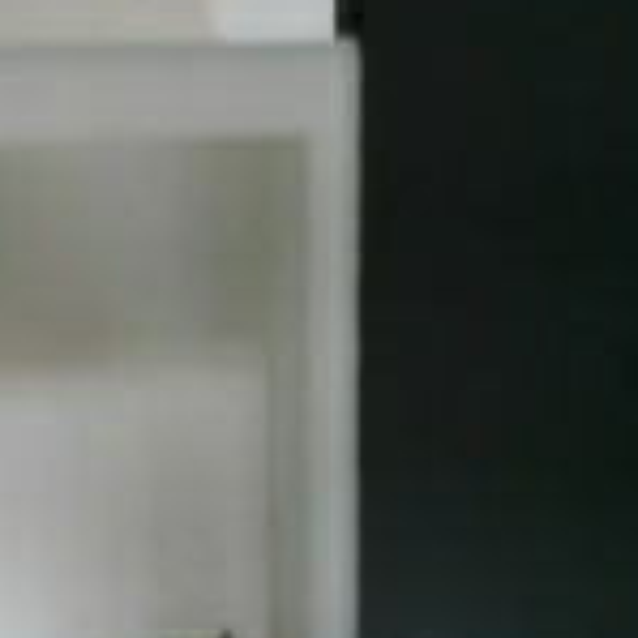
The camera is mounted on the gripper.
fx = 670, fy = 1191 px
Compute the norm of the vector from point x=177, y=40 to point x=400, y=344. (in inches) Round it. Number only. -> 3
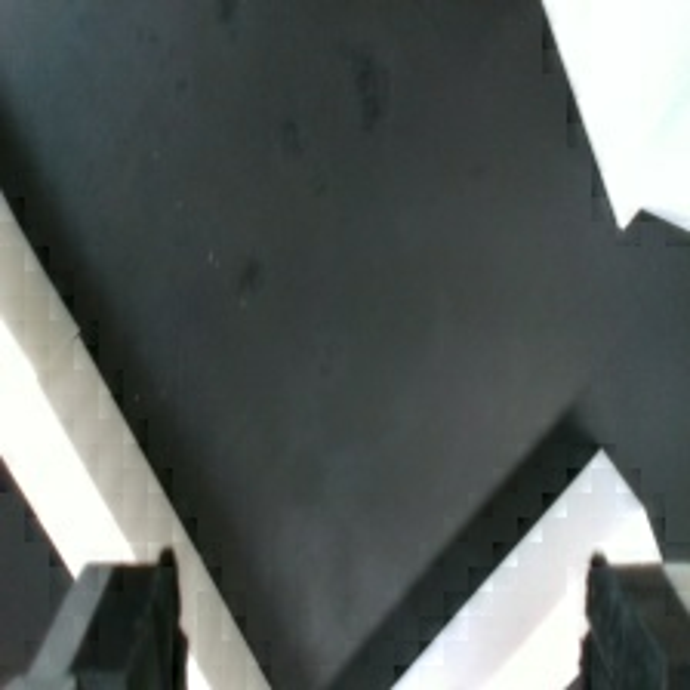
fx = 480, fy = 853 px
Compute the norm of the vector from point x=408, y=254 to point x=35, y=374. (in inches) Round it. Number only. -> 5
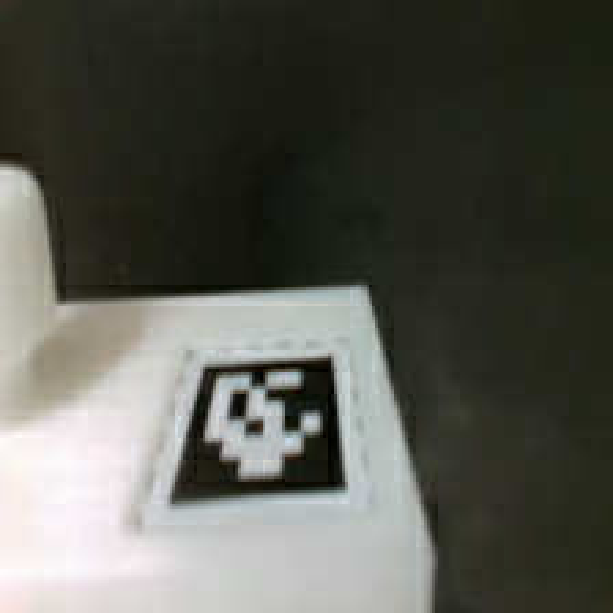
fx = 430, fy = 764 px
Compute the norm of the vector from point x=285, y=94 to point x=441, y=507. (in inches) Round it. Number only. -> 4
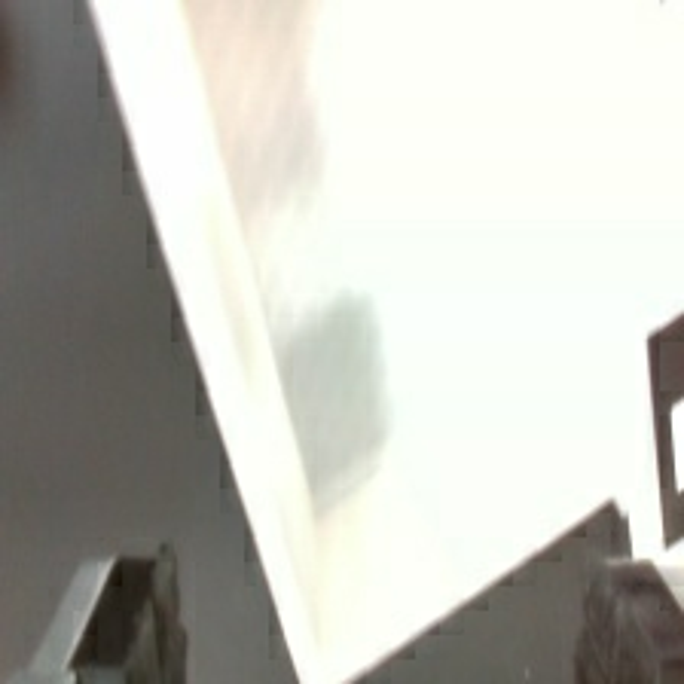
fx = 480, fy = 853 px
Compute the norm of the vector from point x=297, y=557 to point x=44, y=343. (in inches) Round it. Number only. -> 3
